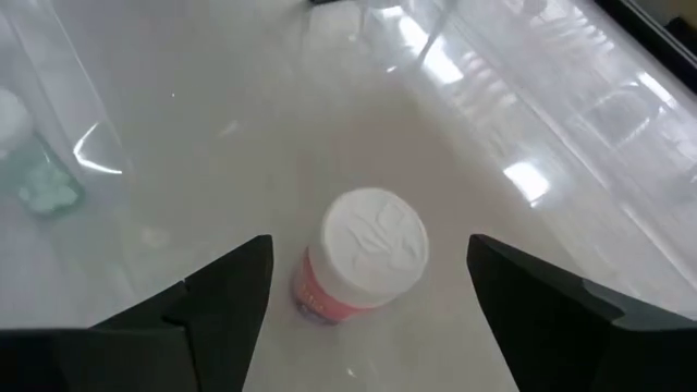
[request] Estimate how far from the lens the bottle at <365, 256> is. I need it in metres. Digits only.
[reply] 0.109
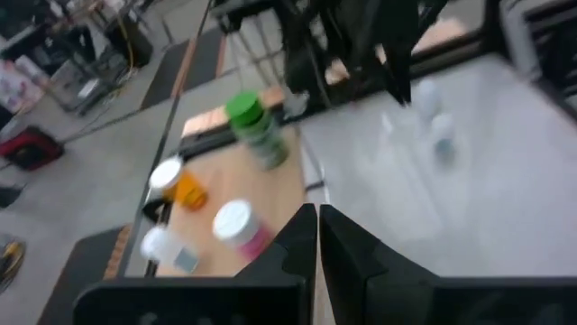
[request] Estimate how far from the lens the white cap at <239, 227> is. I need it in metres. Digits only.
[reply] 0.247
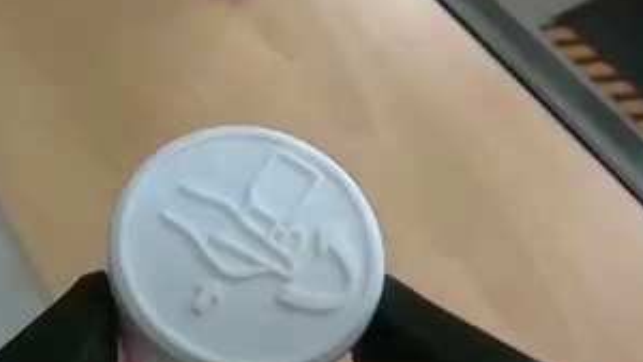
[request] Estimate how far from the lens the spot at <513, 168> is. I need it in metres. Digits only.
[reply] 0.262
